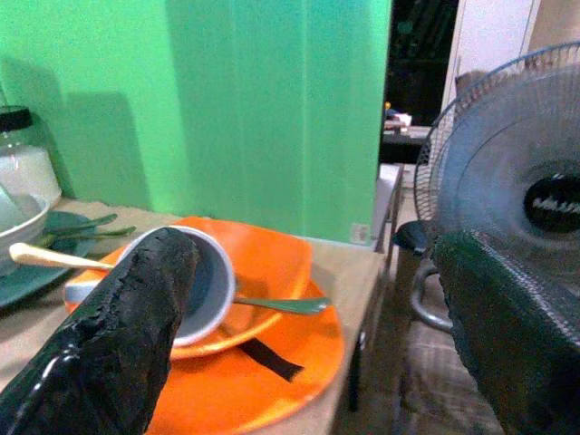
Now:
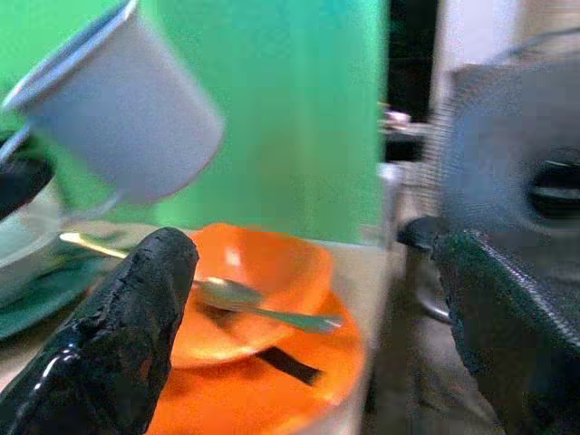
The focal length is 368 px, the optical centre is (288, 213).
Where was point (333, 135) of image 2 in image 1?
[332, 131]
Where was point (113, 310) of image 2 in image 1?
on the gripper
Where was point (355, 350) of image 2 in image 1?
[337, 347]
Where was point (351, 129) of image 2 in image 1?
[350, 126]
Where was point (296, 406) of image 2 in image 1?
[273, 401]
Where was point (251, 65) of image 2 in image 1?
[254, 55]
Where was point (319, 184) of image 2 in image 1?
[315, 180]
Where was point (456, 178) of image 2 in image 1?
[455, 183]
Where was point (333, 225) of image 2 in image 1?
[327, 222]
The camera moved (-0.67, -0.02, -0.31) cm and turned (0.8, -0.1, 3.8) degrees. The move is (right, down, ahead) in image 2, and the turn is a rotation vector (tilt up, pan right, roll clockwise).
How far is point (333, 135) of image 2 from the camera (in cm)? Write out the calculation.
In image 1: (332, 131)
Lens distortion: small
Without the rotation = (332, 131) rotated by (-0.8, 0.1, -3.8) degrees = (327, 134)
Shift in x = 327 - 333 = -6 px, too small to triangulate
Depth by eye ≈ 42.1 cm
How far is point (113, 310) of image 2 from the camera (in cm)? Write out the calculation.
In image 1: it moves with the camera, so can't triangulate
Depth by eye ≈ 6.5 cm
